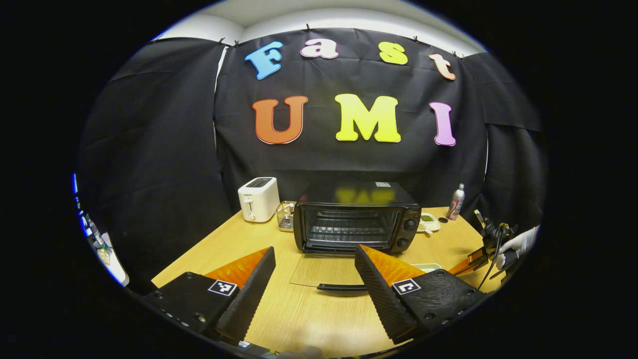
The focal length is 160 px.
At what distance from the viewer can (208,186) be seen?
29.32 inches

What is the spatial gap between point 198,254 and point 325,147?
0.745 metres

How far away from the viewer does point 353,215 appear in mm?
567

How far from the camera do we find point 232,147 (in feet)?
2.609

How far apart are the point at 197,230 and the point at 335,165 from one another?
86.8 centimetres

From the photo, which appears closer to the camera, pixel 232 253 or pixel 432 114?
pixel 232 253

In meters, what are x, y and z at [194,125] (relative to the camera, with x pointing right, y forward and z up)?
(-0.647, 0.594, 0.345)

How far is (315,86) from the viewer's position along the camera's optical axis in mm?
678

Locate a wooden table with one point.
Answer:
[299,314]

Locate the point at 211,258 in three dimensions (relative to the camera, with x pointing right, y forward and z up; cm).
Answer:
(-33.1, 36.2, -26.7)

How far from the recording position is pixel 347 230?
19.00 inches

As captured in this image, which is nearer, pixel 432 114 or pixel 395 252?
pixel 395 252

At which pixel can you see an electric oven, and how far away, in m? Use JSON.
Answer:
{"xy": [356, 217], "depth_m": 0.556}

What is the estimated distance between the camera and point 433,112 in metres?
0.611

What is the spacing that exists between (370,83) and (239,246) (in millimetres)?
1010

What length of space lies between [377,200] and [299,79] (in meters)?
0.777

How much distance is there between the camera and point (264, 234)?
0.524 metres

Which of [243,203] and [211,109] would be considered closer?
[243,203]

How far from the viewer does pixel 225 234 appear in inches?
19.72
